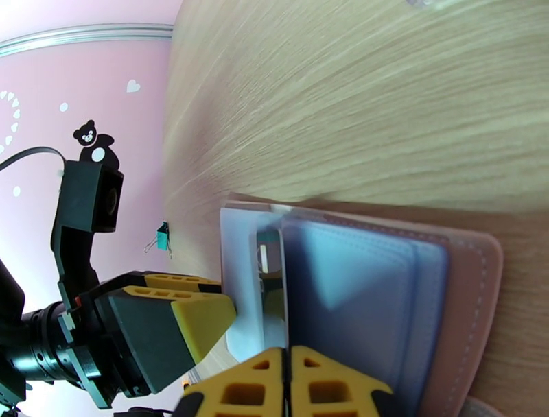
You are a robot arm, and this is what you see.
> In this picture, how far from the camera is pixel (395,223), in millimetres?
Approximately 73 millimetres.
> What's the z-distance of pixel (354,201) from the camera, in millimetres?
The depth is 87 millimetres.
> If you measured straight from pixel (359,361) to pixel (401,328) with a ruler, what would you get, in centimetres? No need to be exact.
2 centimetres
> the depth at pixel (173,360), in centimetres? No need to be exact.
Roughly 13 centimetres.
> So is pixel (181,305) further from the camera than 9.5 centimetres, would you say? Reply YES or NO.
YES
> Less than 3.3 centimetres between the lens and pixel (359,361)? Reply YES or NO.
NO
